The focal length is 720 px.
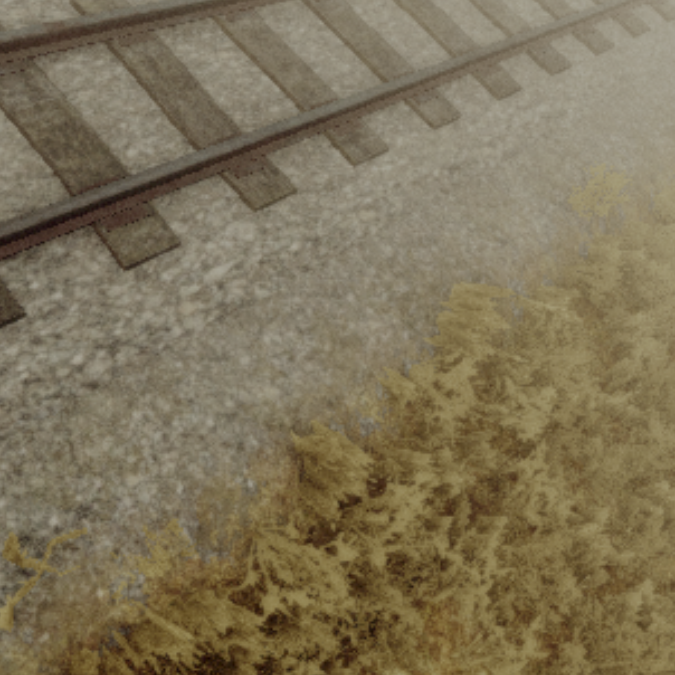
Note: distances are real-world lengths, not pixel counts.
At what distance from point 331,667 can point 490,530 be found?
1420 mm

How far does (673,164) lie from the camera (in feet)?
26.3

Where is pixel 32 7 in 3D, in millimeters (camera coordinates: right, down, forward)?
(-2443, -2677, 5666)

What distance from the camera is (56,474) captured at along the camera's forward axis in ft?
13.7

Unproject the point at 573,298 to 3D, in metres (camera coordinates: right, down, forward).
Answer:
(2.31, -0.41, 6.83)

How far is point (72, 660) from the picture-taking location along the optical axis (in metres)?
3.98

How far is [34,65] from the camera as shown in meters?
5.30

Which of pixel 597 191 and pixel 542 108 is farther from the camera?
pixel 542 108

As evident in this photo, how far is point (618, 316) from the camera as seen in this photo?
680 cm

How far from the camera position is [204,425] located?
4.58 m

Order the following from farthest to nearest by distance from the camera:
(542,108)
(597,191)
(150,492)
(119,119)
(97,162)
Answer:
1. (542,108)
2. (597,191)
3. (119,119)
4. (97,162)
5. (150,492)

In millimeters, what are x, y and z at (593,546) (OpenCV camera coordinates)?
(1882, 1490, 5304)

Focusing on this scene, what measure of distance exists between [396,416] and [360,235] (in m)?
1.47

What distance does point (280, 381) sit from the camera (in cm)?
489

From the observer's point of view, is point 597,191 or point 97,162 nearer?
point 97,162

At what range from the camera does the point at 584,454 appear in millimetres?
5938

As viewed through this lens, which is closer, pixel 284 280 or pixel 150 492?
pixel 150 492

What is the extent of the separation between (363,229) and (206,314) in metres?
1.54

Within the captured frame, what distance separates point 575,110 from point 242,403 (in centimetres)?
529

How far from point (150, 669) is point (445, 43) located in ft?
20.1

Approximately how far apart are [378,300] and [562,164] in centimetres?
300

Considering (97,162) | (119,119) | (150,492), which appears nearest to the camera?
(150,492)

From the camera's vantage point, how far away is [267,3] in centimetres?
655
